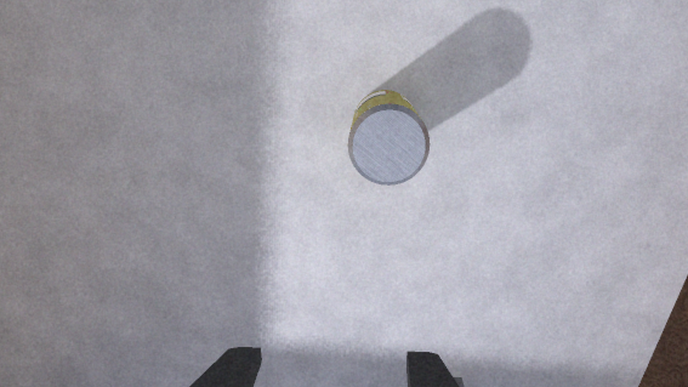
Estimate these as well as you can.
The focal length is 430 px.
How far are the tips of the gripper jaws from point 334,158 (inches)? about 15.0 in
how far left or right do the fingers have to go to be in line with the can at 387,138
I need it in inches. 0.6 in to the right
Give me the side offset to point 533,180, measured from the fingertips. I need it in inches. 7.1 in to the right
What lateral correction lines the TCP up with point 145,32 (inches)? 8.7 in to the left
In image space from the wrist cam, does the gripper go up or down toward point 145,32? up
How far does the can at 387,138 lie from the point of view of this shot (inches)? about 13.3 in
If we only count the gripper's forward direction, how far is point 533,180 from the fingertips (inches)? about 15.0 in
